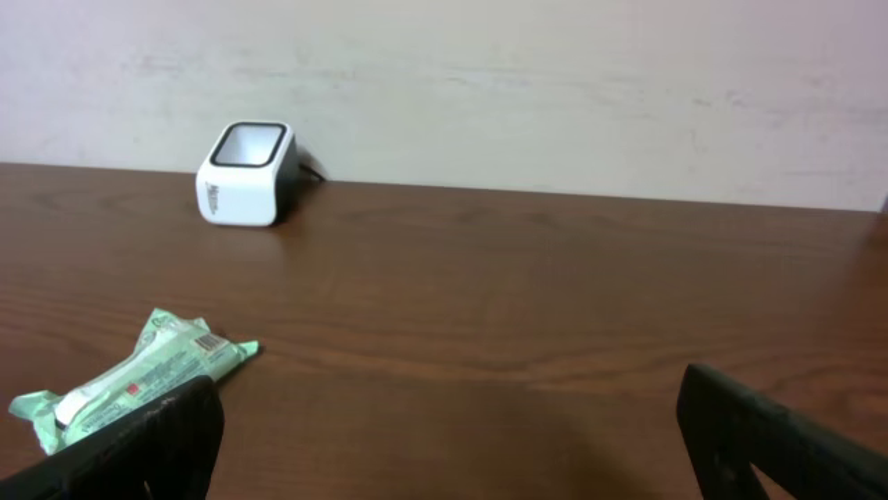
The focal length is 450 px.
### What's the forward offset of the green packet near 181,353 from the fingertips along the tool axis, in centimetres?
16.5cm

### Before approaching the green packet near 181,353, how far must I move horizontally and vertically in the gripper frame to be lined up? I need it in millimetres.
Left by 171mm, then down by 114mm

